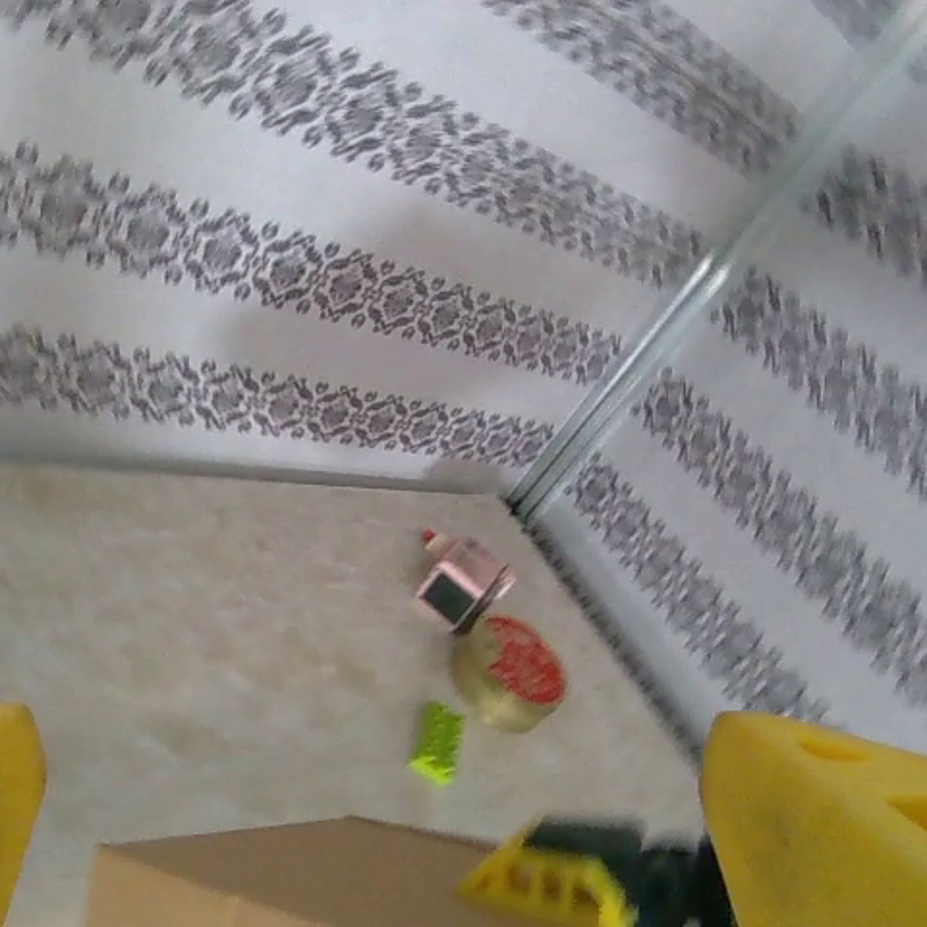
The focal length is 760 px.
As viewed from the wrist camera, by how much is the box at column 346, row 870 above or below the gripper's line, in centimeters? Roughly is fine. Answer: 19 down
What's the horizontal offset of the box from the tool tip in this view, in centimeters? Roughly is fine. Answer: 1 left
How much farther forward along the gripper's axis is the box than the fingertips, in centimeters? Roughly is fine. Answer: 12
